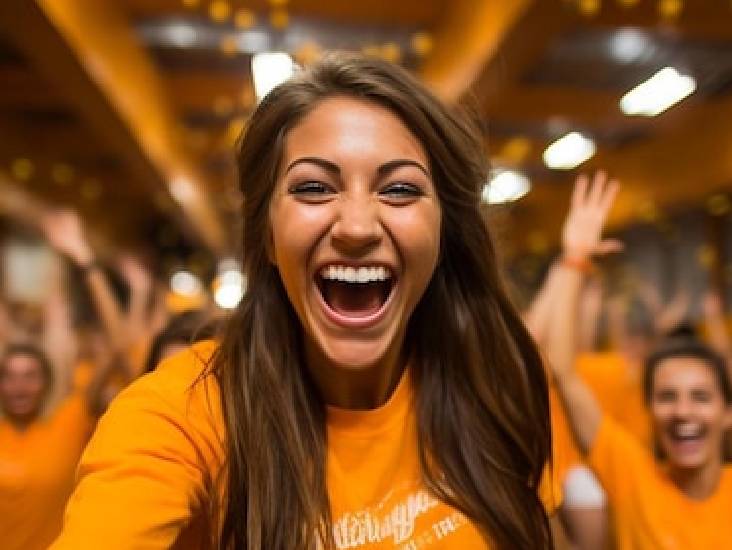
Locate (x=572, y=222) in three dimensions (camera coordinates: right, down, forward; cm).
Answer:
(52, -13, 182)

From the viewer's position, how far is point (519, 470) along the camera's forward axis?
1.08 meters

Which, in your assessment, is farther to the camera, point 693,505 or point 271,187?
point 693,505

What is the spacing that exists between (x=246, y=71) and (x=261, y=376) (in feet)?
16.7

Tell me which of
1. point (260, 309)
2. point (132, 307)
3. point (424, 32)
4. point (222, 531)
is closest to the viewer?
point (222, 531)

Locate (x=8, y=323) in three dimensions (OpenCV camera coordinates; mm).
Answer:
(-2137, 290, 4219)

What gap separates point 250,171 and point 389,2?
11.7 ft

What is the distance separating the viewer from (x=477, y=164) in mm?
1141

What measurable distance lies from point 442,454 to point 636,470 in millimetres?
893

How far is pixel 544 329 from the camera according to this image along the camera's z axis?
193 cm

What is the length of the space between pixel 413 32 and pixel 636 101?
7.54ft

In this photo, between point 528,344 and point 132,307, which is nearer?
point 528,344

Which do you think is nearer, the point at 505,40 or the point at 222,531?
the point at 222,531

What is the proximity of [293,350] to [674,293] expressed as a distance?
809 cm

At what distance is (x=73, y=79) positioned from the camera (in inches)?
178

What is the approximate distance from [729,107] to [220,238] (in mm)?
8955

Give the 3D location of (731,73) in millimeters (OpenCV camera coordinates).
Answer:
(2473, -1356, 4961)

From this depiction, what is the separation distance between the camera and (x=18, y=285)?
798 centimetres

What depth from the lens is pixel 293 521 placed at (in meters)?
0.88

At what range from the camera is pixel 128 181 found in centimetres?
877

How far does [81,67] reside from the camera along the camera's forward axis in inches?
170

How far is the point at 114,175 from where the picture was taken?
8.65 meters

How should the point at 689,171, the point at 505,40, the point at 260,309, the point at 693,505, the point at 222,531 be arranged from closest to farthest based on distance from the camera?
the point at 222,531 → the point at 260,309 → the point at 693,505 → the point at 505,40 → the point at 689,171
